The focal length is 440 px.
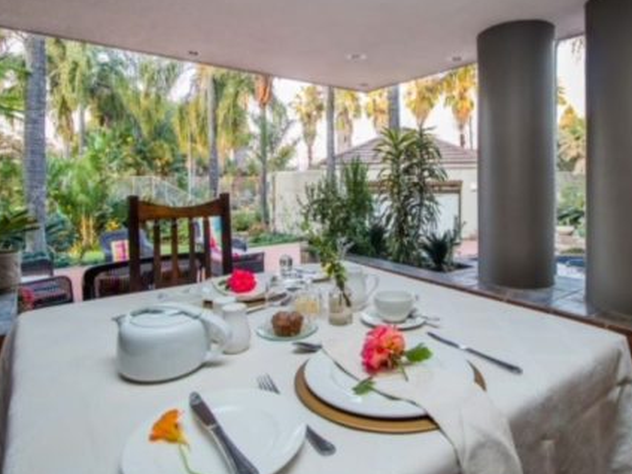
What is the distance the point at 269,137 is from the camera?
15.2 metres

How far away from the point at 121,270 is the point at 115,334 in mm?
1844

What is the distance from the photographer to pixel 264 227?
36.0 ft

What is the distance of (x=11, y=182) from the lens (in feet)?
26.7

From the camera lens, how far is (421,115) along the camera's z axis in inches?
447

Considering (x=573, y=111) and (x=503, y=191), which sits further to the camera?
(x=573, y=111)

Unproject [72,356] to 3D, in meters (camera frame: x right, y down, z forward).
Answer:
(-0.54, 0.27, 1.05)

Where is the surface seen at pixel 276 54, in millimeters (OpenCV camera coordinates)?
(-323, -1562, 3848)

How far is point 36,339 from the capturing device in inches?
46.2

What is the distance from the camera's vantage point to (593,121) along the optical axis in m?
2.55

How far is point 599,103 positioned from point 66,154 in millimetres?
12554

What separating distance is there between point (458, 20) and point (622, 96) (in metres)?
1.21

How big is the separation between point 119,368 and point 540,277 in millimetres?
3012

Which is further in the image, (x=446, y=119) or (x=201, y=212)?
(x=446, y=119)

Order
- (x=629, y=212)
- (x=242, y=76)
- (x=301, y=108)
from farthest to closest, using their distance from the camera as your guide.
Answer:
(x=301, y=108) > (x=242, y=76) > (x=629, y=212)

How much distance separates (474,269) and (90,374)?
345cm

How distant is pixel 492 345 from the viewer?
0.99 meters

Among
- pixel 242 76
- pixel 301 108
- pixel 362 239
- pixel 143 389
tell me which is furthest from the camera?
pixel 301 108

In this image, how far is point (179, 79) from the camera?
13038mm

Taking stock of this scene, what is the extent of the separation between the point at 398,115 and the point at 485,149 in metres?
4.03

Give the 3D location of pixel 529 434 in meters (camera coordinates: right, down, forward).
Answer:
(0.38, 0.35, 0.74)

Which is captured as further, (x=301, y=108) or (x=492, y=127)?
(x=301, y=108)

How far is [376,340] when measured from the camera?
835 mm
